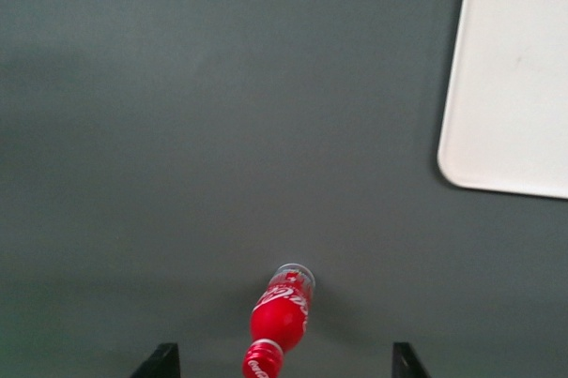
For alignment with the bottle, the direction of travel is left.
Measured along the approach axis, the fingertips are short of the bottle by 16 centimetres.
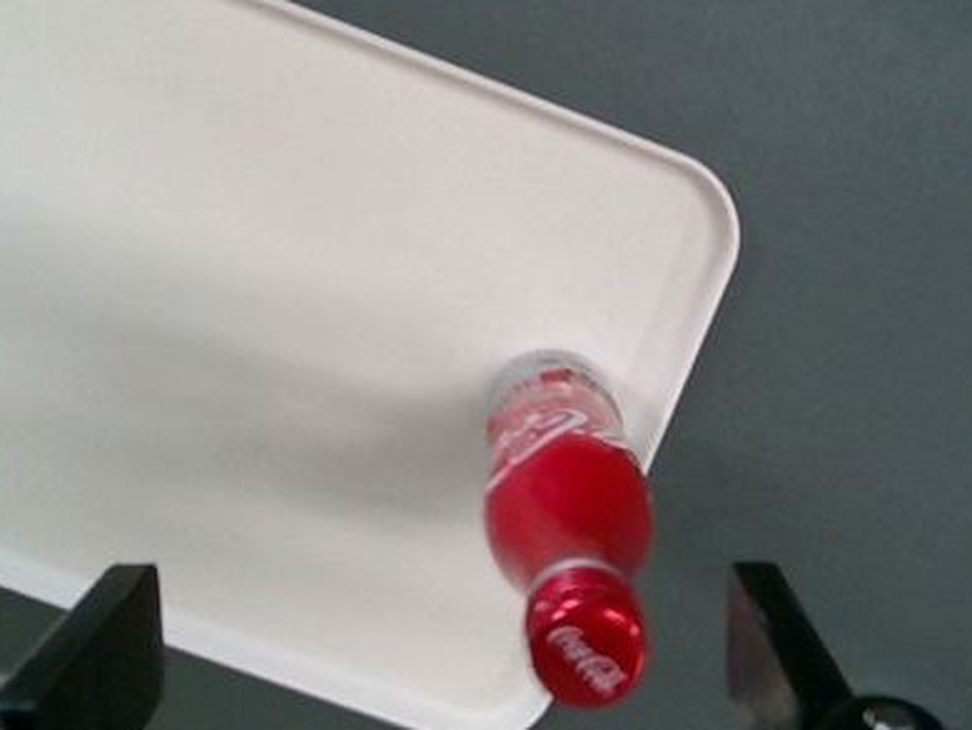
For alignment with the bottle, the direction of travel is right.
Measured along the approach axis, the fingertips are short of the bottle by 10 centimetres.
